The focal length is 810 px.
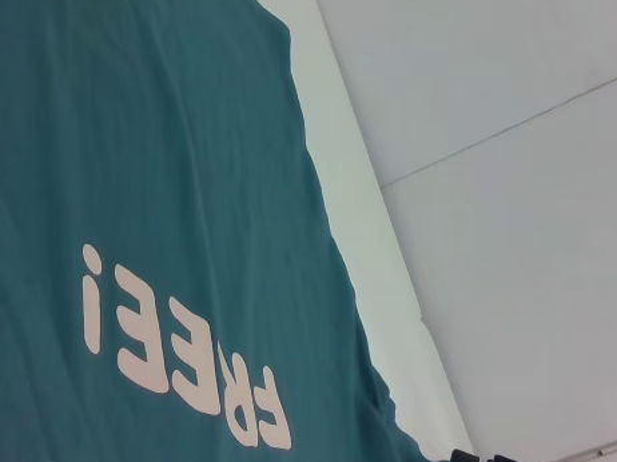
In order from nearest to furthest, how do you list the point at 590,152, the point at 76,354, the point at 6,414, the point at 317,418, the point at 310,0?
the point at 6,414 → the point at 76,354 → the point at 317,418 → the point at 590,152 → the point at 310,0

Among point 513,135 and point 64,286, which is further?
point 513,135

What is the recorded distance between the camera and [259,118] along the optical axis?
0.65 meters

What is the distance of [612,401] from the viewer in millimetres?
886

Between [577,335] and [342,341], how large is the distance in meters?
0.42

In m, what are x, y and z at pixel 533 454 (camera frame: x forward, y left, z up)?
(0.894, -0.241, -0.241)

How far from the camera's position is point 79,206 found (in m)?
0.34

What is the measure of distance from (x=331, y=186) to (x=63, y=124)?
0.46 m

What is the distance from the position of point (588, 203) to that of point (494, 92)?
190 mm

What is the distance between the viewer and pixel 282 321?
50.6 cm

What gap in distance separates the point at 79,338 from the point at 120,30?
0.23 m

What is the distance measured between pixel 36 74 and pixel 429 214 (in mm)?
739

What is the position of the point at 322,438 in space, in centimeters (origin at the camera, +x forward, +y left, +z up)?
(48.4, -0.8, -12.3)

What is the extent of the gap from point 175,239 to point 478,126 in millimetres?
711

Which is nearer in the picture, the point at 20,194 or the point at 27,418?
the point at 27,418

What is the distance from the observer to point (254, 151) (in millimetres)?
599

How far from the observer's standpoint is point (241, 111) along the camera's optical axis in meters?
0.61

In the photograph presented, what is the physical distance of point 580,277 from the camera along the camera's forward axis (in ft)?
3.09

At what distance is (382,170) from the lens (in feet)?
3.54

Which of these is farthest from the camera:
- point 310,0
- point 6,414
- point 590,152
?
point 310,0

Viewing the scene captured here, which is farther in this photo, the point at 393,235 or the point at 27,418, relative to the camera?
the point at 393,235

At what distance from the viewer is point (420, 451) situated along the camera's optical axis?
62.7 cm

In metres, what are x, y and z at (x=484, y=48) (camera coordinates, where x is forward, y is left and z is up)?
(1.077, -0.228, 0.238)
